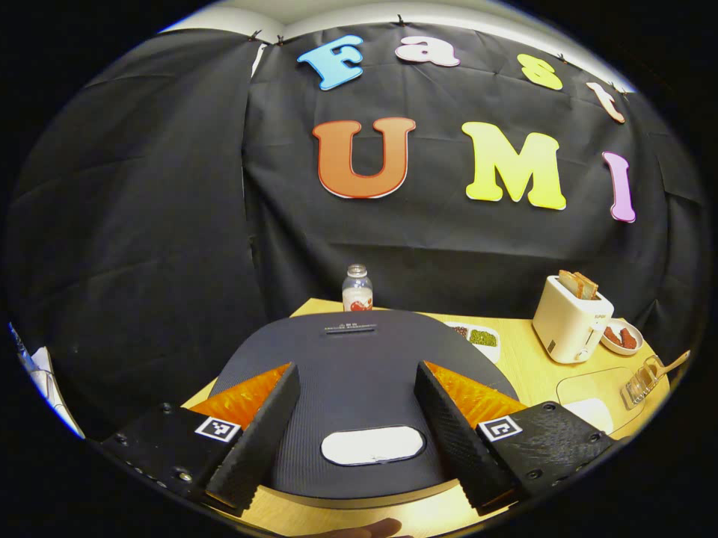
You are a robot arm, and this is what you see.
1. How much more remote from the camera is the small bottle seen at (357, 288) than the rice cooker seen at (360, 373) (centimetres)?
29.7 cm
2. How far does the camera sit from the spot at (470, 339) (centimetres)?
46.4 cm
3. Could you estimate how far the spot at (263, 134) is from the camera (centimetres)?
63.5 cm
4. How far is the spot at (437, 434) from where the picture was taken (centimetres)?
9.1 cm
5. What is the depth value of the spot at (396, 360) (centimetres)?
17.8 cm
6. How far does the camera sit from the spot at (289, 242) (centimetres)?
75.3 cm
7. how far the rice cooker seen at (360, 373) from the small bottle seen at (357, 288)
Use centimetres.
30.1 cm
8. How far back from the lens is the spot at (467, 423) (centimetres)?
7.4 cm
